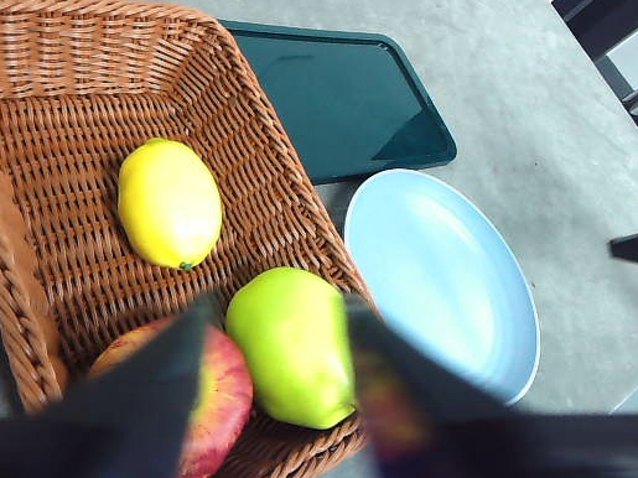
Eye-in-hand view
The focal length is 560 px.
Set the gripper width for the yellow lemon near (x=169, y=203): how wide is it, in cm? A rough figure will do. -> 6 centimeters
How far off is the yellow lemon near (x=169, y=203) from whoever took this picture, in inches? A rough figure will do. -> 12 inches
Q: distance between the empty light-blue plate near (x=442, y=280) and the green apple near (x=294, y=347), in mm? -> 241 millimeters
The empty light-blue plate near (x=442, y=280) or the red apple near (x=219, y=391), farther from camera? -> the empty light-blue plate
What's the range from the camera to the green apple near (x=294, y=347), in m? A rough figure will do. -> 0.28 meters
